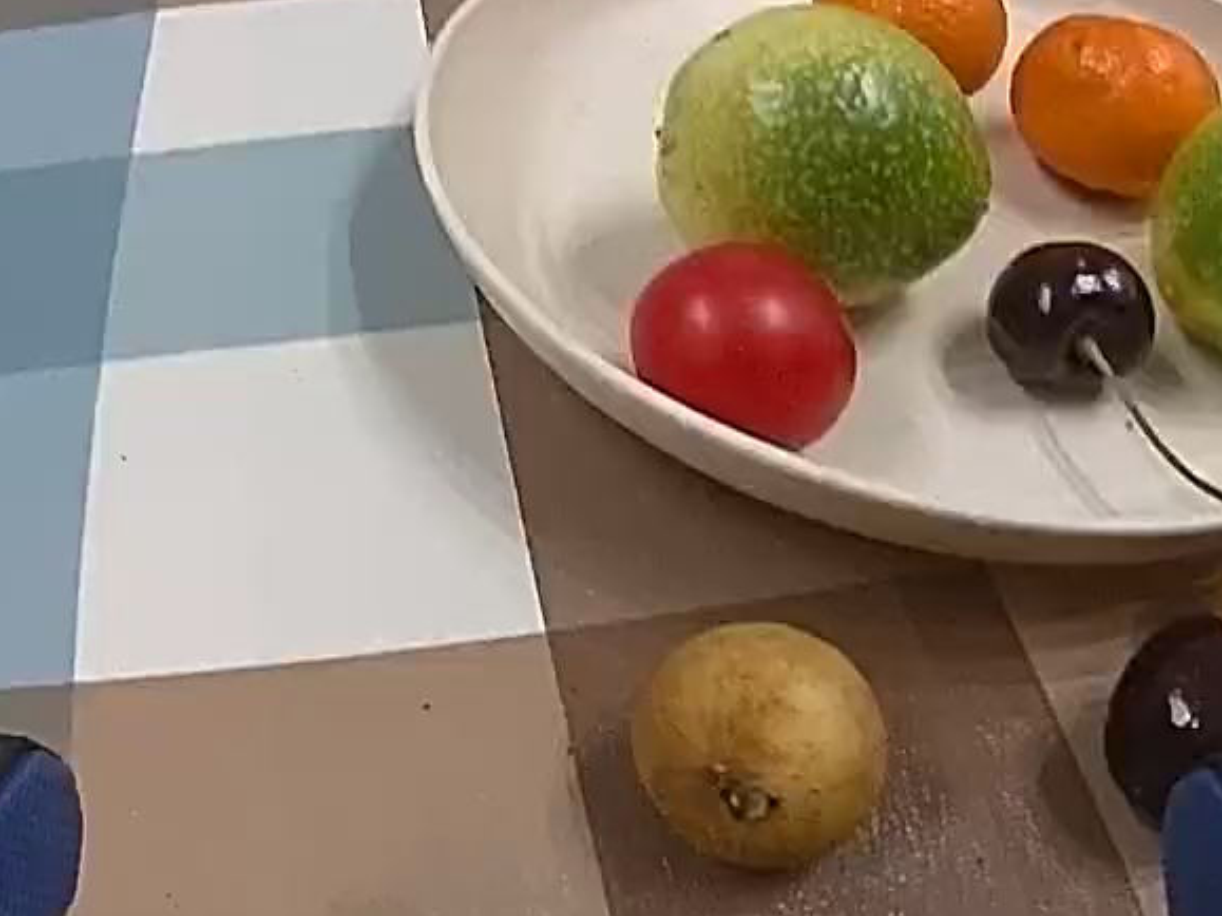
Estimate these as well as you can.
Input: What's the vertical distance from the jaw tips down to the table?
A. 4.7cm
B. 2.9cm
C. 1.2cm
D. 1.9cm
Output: B
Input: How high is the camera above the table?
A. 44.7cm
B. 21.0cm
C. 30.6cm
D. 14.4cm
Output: D
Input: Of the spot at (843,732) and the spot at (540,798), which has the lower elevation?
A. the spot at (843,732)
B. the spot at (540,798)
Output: B
